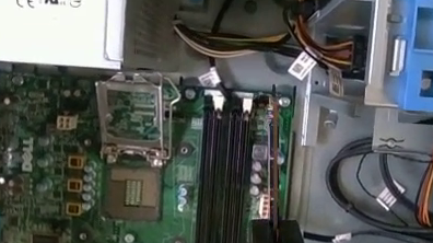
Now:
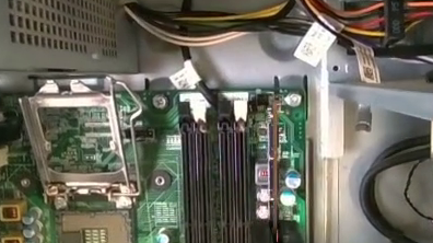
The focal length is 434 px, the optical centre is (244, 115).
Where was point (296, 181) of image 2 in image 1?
[281, 159]
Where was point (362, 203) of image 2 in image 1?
[327, 181]
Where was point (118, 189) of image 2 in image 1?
[154, 153]
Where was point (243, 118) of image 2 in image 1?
[248, 111]
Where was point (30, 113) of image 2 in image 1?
[102, 93]
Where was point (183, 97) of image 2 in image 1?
[206, 92]
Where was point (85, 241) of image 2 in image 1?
[126, 188]
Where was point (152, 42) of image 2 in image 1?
[189, 51]
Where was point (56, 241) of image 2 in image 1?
[105, 186]
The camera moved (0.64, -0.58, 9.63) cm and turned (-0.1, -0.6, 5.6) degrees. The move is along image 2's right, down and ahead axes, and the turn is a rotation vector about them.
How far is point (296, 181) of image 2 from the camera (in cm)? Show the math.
In image 1: (281, 159)
Lens distortion: small
With the camera's turn undone = (281, 159) rotated by (0.1, 0.6, -5.6) degrees = (290, 154)
Parallax in y = 154 − 181 = -27 px
Pixels from centre = 154 − 115 = 39 px
Depth = (focal length × move down − pixels from centre × move ahead) ÷ parallax = (434 × (-0.58) − 39 × 9.63) ÷ (-27) = (-251.72 − 375.57) ÷ (-27) = -627.29 ÷ (-27) = 23.2 cm
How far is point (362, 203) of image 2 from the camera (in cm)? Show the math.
In image 1: (327, 181)
Lens distortion: small
With the camera's turn undone = (327, 181) rotated by (0.1, 0.6, -5.6) degrees = (338, 172)
Parallax in y = 172 − 203 = -31 px
Pixels from centre = 172 − 115 = 57 px
Depth = (focal length × move down − pixels from centre × move ahead) ÷ parallax = (434 × (-0.58) − 57 × 9.63) ÷ (-31) = (-251.72 − 548.91) ÷ (-31) = -800.63 ÷ (-31) = 25.8 cm
